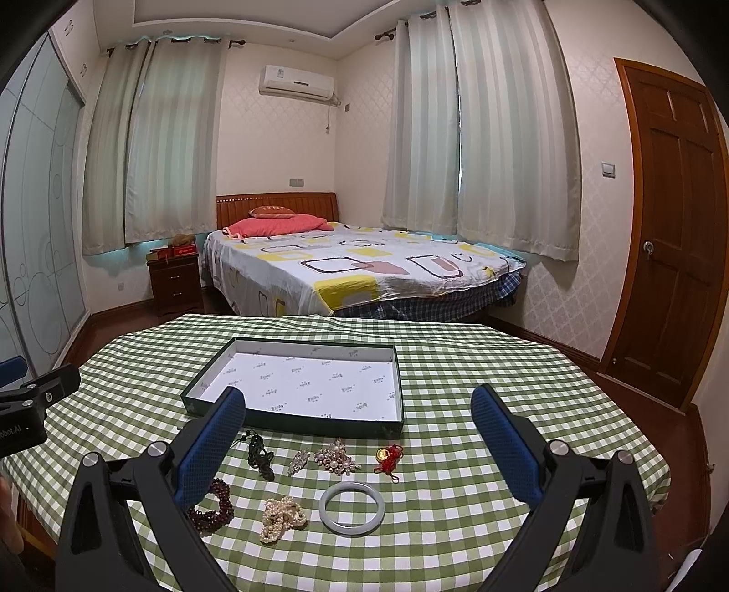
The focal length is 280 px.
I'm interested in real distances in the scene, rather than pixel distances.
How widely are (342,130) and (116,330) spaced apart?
303.1 cm

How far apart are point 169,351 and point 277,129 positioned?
2754 mm

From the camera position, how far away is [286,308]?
92.2 centimetres

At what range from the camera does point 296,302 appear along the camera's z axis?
850 millimetres

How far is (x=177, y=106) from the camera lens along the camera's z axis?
5.176 feet

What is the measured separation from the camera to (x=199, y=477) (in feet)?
0.216

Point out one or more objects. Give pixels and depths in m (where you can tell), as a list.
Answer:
- pearl string [279,517]
- dark red bead bracelet [213,503]
- dark cord necklace [262,455]
- wooden door [670,236]
- green checked tablecloth [455,373]: 0.486 m
- shallow dark green box [291,418]: 0.335 m

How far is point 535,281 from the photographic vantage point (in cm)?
150.4

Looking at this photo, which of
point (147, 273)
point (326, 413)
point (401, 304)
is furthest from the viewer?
point (147, 273)

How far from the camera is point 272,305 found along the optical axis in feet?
3.336

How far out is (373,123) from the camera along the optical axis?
2303 millimetres

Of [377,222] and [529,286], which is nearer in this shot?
[529,286]

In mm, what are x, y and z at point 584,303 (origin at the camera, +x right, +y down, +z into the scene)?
(1361, -51, 1247)

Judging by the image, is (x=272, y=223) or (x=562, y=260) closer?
(x=562, y=260)

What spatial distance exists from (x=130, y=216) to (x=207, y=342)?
2.097 metres

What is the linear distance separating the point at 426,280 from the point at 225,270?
126.3 cm

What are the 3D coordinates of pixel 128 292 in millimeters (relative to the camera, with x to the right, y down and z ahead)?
(-2102, -185, 1940)

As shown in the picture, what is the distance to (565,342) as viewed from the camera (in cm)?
139.2
